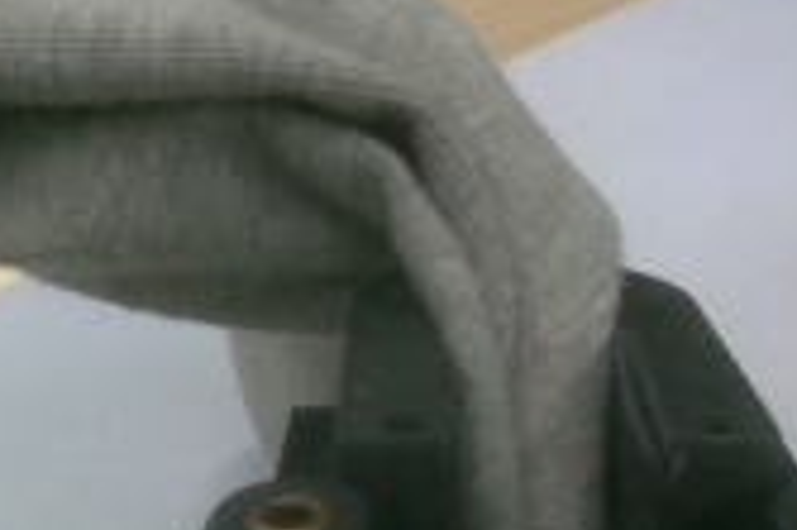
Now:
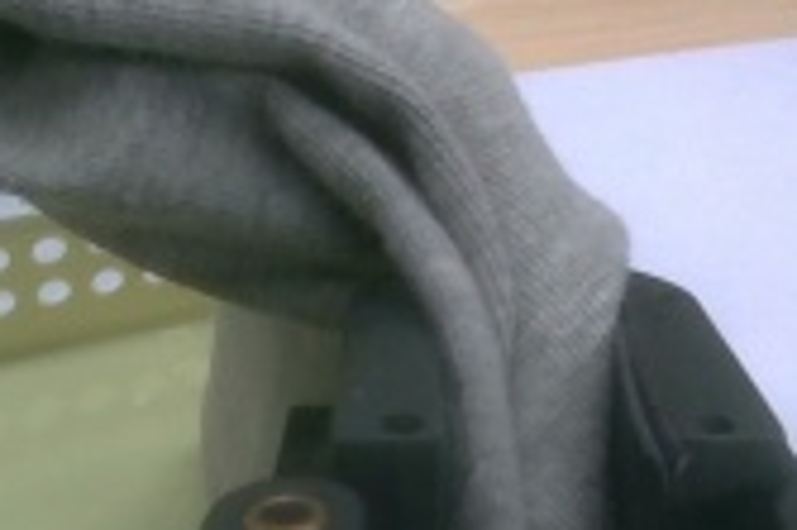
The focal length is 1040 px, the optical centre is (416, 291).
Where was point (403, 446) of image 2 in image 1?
on the gripper
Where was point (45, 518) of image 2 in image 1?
out of view
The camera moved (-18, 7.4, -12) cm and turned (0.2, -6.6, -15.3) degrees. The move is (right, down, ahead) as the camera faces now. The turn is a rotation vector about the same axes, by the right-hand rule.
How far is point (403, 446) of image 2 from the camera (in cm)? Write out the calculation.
In image 1: it moves with the camera, so can't triangulate
Depth: about 7.3 cm
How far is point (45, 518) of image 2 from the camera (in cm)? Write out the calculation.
In image 1: out of view, so can't triangulate
Depth: about 26.3 cm
